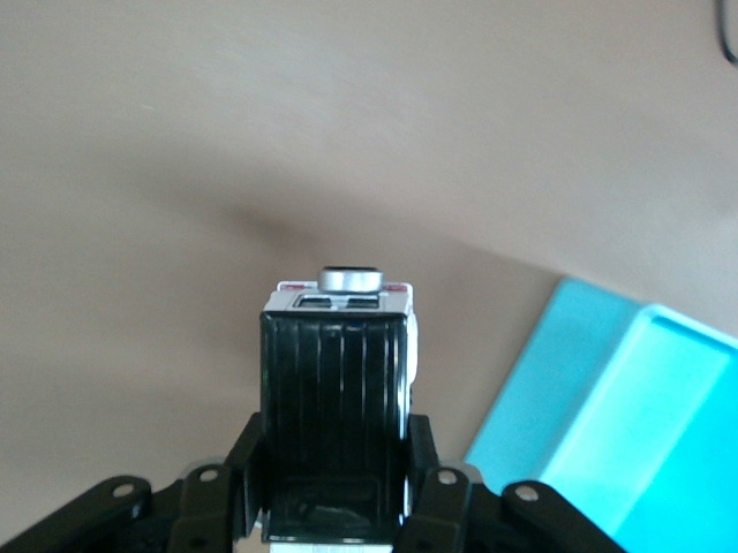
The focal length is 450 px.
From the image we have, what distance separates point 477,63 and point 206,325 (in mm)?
285

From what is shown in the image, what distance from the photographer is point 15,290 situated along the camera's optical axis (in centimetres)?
31.6

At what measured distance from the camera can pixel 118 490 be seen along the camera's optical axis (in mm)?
107

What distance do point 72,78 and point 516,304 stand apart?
371mm

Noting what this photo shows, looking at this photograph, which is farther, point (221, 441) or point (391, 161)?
point (221, 441)

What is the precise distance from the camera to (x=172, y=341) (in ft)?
1.139

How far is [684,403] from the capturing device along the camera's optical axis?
462 mm

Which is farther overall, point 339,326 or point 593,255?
point 593,255

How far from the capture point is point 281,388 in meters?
0.131

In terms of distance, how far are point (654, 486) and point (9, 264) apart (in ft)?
2.074

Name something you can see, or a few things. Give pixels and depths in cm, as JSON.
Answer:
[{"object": "white jeep toy", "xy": [334, 369], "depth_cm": 12.8}, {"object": "bin", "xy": [623, 392], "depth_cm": 44.3}]

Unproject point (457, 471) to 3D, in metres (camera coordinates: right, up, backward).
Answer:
(0.023, -0.051, -0.117)

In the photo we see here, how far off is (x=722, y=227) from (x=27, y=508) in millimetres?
655

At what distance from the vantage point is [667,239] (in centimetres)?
40.1

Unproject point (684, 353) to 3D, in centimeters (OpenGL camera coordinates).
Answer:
(31.2, -7.5, -44.2)

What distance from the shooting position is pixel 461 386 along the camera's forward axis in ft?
1.339

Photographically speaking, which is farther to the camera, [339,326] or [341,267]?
[341,267]

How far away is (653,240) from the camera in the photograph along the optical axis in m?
0.399
